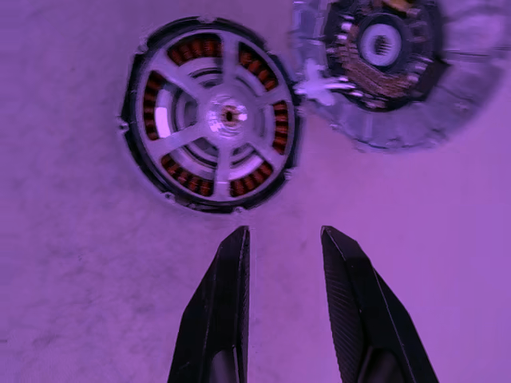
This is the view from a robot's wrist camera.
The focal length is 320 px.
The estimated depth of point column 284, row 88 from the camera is 5.6 inches.
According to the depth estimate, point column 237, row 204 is 5.9 inches from the camera.
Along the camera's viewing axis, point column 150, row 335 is 5.7 inches out.
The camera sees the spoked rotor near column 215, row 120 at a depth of 5.4 inches.
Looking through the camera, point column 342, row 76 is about 5.2 inches away.
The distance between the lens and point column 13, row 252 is 4.8 inches.
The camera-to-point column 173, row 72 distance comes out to 5.2 inches.
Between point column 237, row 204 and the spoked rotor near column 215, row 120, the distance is 1.6 inches.
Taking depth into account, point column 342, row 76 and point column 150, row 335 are 5.7 inches apart.
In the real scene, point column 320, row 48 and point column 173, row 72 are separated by 2.4 inches, point to point.
